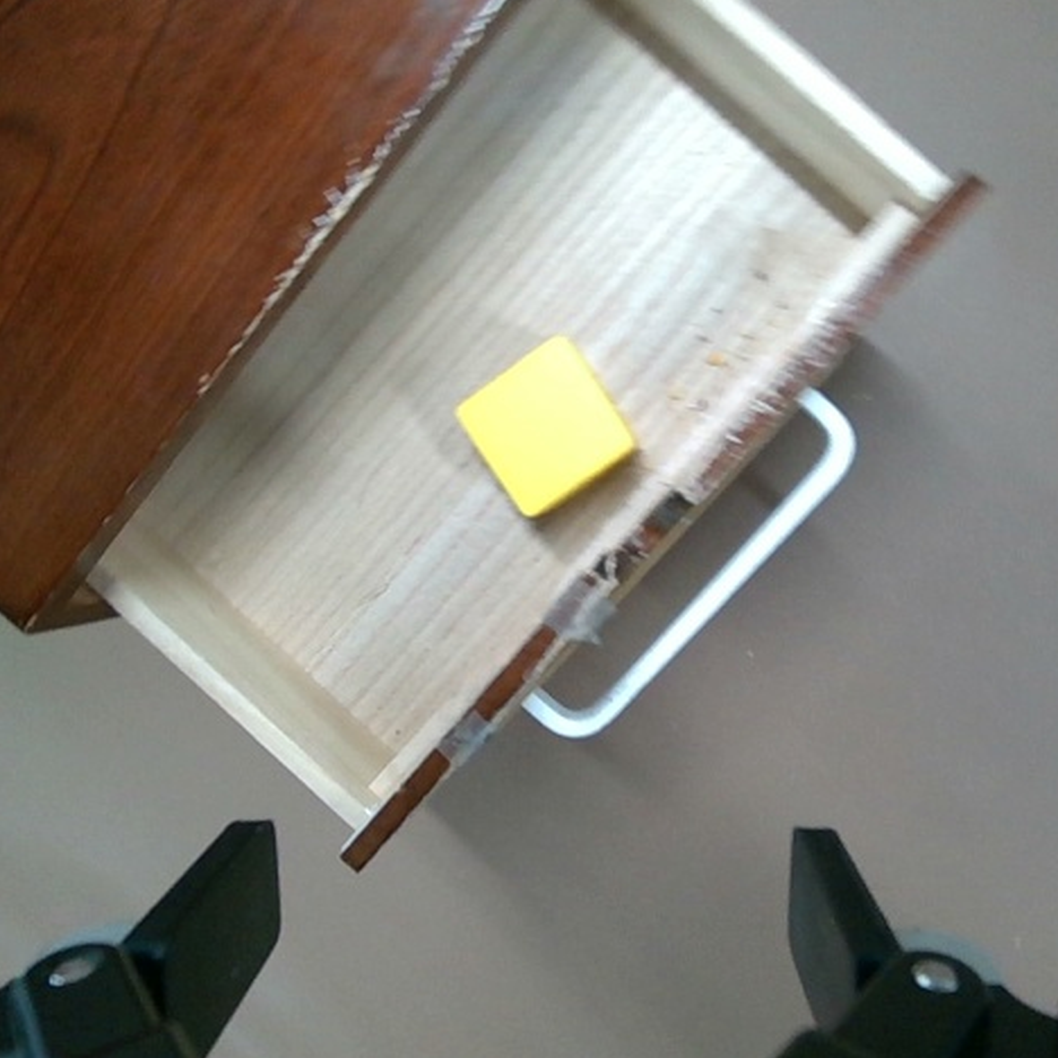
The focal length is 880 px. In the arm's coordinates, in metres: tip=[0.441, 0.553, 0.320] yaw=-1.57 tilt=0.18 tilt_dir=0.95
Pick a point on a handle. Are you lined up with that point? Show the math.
Handle: pixel (566, 720)
Going straight down, the gripper lands at: (636, 678)
Offset right in the image: about -0.028 m
Offset up in the image: about -0.017 m
Image right, in the arm's axes = (cos(yaw), sin(yaw)) = (cos(-1.57), sin(-1.57)) = (0.001, -1.000)
Image up, in the arm's axes = (-sin(yaw), cos(yaw)) = (1.000, 0.001)
Move = offset right * image right + offset up * image up = -0.028 * (0.001, -1.000) + (-0.017) * (1.000, 0.001) = (-0.017, 0.028) m
Goal = tip + move = (0.441, 0.553) + (-0.017, 0.028) = (0.424, 0.581) m
Length of the move = sqrt((-0.017)^2 + 0.028^2) = 0.033 m
Lined up (within 0.02 m)? 0.033 >= 0.02, so no
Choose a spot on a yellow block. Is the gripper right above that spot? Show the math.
Yellow block: pixel (545, 426)
Going straight down, the gripper lands at: (636, 678)
Offset right in the image: about -0.030 m
Offset up in the image: about 0.096 m
Image right, in the arm's axes = (cos(yaw), sin(yaw)) = (cos(-1.57), sin(-1.57)) = (0.001, -1.000)
Image up, in the arm's axes = (-sin(yaw), cos(yaw)) = (1.000, 0.001)
Move = offset right * image right + offset up * image up = -0.030 * (0.001, -1.000) + 0.096 * (1.000, 0.001) = (0.096, 0.030) m
Goal = tip + move = (0.441, 0.553) + (0.096, 0.030) = (0.537, 0.583) m
Length of the move = sqrt(0.096^2 + 0.030^2) = 0.101 m
Lined up (within 0.02 m)? 0.101 >= 0.02, so no
